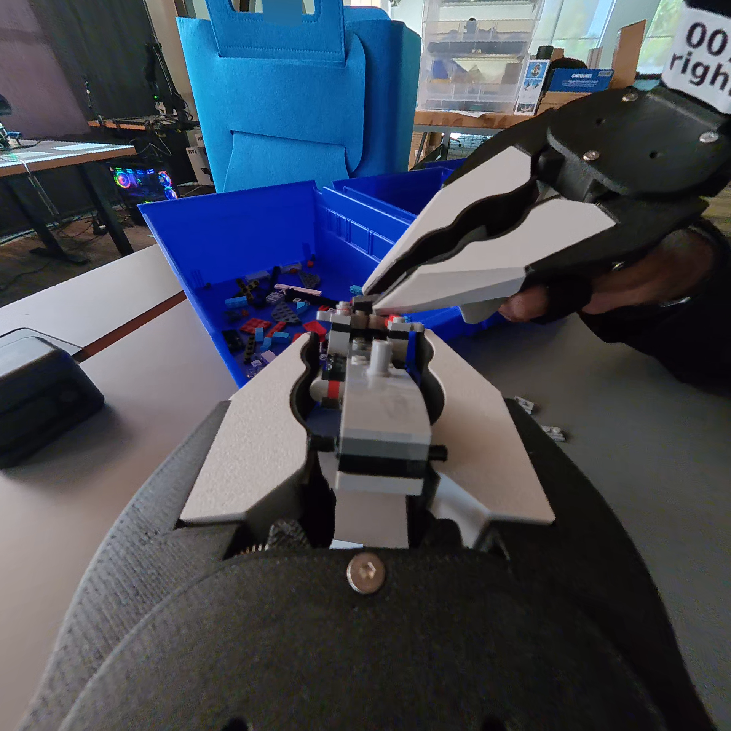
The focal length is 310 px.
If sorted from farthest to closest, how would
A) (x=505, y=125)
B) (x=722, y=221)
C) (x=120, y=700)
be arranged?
(x=722, y=221), (x=505, y=125), (x=120, y=700)

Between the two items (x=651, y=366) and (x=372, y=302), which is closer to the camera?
(x=372, y=302)

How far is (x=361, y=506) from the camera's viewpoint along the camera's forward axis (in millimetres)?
199

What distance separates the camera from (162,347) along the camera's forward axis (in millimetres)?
313

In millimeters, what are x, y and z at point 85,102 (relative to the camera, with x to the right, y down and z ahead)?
(-2595, -2443, 2846)

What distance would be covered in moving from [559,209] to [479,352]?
199mm

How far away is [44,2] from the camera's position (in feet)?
8.129

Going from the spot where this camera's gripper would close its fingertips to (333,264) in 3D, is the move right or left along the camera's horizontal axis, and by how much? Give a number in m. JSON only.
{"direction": "left", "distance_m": 0.046}

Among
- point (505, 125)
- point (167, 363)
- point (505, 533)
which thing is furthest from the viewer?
point (505, 125)

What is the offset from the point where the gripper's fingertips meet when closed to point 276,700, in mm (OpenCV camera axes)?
(-11, 58, -114)

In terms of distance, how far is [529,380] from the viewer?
11.41 inches

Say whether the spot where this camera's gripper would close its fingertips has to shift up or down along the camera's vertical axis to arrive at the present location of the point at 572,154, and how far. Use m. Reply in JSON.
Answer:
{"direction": "up", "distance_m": 0.078}

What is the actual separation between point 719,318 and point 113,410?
0.453m

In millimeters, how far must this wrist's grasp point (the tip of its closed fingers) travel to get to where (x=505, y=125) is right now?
1536

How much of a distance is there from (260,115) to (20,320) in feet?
1.314

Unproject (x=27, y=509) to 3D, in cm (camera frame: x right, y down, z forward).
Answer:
(-21.3, 9.1, 19.3)

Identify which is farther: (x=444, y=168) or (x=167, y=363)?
(x=444, y=168)

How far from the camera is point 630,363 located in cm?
30.9

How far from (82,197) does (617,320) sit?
14.413 ft

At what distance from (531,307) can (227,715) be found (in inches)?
6.39

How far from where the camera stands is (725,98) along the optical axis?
12.1 centimetres

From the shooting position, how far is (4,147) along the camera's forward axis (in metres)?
1.564

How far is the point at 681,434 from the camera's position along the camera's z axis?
24.8cm

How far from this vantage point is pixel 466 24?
1158 millimetres

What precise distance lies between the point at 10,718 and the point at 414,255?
10.47 inches

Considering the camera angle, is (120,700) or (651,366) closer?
(120,700)

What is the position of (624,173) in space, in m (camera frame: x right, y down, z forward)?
(0.106, -0.079, 0.126)
